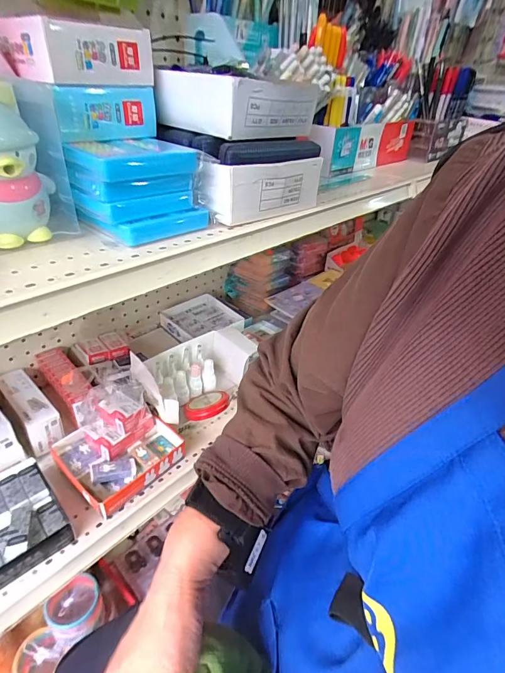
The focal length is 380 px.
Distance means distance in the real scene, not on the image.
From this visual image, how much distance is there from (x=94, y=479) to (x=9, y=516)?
0.309 ft

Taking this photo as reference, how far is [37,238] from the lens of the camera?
34.9cm

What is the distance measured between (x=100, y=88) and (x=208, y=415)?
1.401 feet

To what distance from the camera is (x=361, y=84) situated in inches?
27.33

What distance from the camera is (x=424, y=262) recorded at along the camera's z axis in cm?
19.3

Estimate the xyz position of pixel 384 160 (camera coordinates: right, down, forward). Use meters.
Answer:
(0.269, -0.359, 0.777)

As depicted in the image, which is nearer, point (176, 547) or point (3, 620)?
point (176, 547)

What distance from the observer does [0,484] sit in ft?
1.52

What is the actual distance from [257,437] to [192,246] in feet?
0.64

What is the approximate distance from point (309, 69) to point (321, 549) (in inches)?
23.20

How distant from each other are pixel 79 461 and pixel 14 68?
17.89 inches

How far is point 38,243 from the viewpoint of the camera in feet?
1.14

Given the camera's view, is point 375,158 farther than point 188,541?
Yes

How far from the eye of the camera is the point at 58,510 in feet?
1.48

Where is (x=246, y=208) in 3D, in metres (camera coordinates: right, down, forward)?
(-0.007, -0.141, 0.422)

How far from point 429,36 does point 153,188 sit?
774 millimetres

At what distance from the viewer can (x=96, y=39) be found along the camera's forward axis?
14.04 inches

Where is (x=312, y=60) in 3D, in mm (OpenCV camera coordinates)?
(85, -390, 539)

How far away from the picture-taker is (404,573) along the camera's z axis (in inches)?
6.78

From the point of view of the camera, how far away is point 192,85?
392 millimetres

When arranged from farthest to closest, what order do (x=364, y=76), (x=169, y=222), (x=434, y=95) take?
(x=434, y=95) > (x=364, y=76) > (x=169, y=222)

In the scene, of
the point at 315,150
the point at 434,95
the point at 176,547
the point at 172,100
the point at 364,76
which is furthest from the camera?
the point at 434,95
